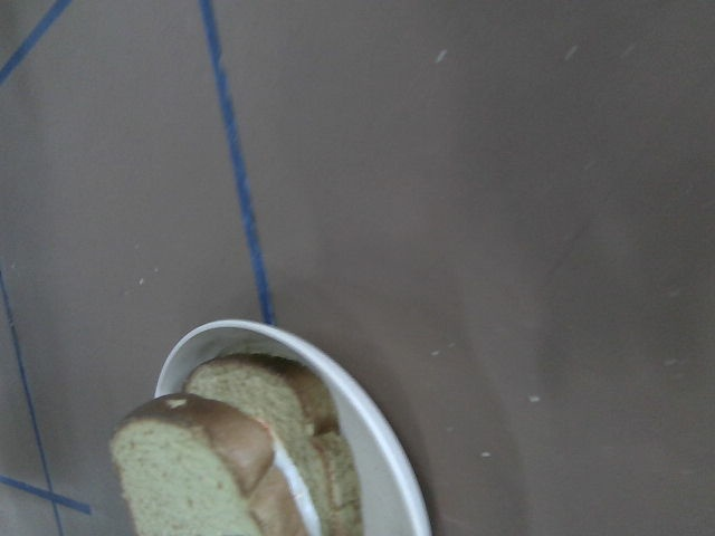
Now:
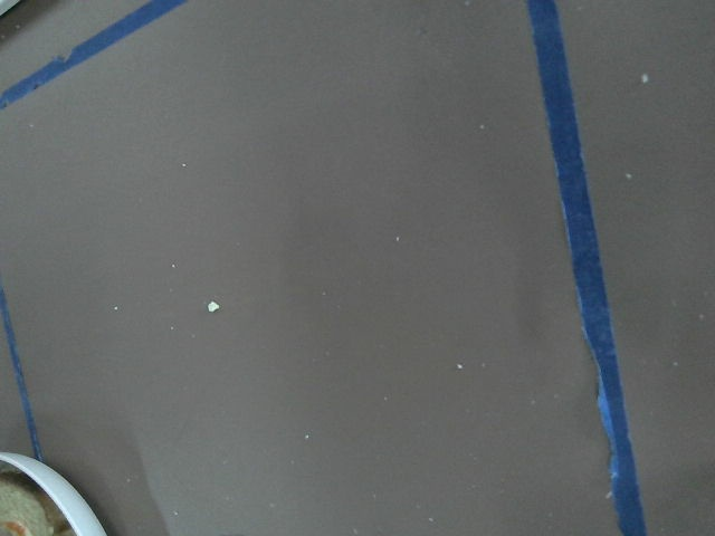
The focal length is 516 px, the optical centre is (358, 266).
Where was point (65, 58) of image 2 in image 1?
out of view
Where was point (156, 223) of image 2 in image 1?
out of view
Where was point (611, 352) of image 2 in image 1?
out of view
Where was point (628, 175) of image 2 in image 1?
out of view
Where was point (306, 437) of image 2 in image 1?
out of view
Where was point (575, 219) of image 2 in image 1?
out of view
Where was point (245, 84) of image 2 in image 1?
out of view
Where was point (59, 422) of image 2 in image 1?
[313, 279]
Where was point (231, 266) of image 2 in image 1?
out of view
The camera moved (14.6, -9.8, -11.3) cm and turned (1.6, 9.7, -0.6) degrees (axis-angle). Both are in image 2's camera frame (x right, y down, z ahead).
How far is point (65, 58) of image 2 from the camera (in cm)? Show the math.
In image 1: out of view, so can't triangulate
Depth ≈ 31.2 cm
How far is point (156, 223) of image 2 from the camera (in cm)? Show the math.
In image 1: out of view, so can't triangulate
Depth ≈ 29.5 cm
